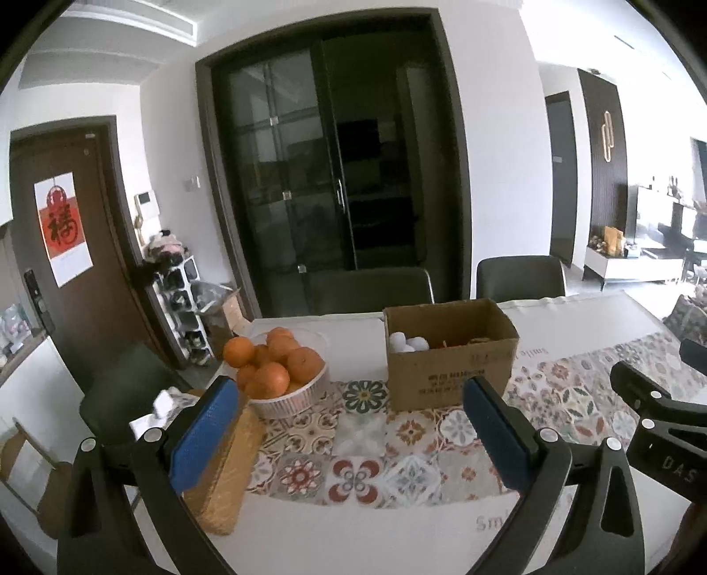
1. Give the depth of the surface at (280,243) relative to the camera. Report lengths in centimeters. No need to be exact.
176
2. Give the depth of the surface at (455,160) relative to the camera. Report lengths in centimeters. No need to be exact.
136
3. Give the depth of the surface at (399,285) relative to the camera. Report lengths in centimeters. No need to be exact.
83
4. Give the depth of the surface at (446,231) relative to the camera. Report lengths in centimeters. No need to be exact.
169
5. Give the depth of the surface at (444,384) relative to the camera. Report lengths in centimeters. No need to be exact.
45
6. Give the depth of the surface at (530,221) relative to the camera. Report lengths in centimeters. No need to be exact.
138
